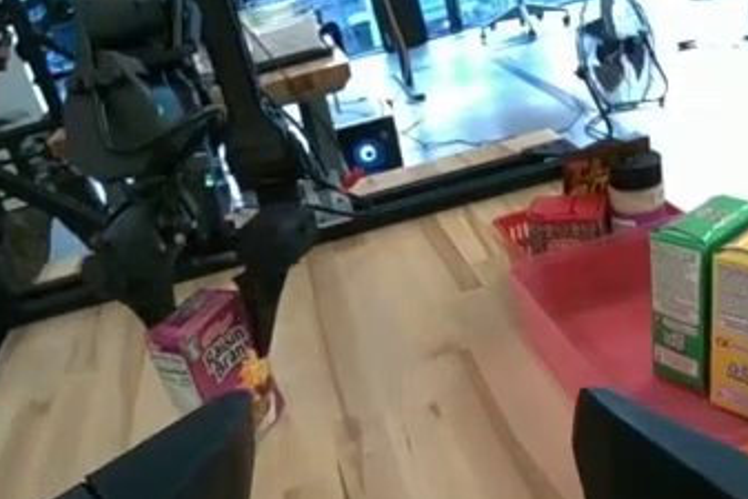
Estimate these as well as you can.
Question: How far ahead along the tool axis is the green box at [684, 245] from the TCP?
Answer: Roughly 35.8cm

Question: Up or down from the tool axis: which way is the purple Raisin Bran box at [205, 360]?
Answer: Down

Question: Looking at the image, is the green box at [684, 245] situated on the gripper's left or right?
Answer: Right

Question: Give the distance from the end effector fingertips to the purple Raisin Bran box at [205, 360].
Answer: Roughly 43.3cm

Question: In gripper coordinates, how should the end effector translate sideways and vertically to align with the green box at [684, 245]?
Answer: 20.0cm to the right; 7.4cm down

